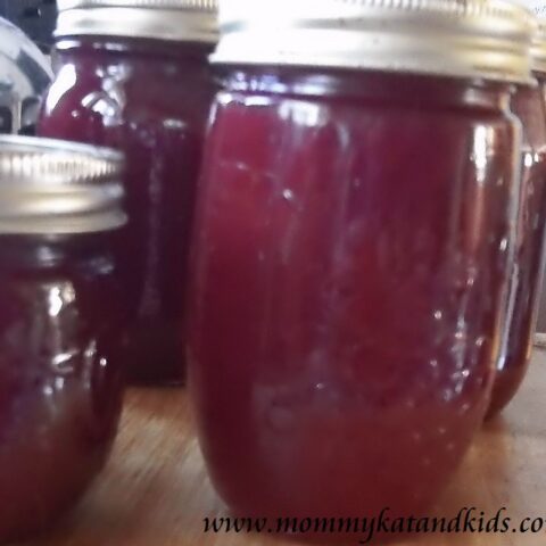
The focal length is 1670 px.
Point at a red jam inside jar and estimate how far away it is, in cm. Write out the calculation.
Position in the image: (347, 287)
Edge pixels: (313, 512), (378, 75)
Size in the image = √((378 − 313)² + (512 − 75)²) = 442 px
True size ≈ 10.3 cm
Distance = focal length × true size / size in the image = 1670 × 10.3 / 442 = 38.9 cm
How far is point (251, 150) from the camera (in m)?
0.390
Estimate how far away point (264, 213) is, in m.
0.388
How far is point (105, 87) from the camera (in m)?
0.482
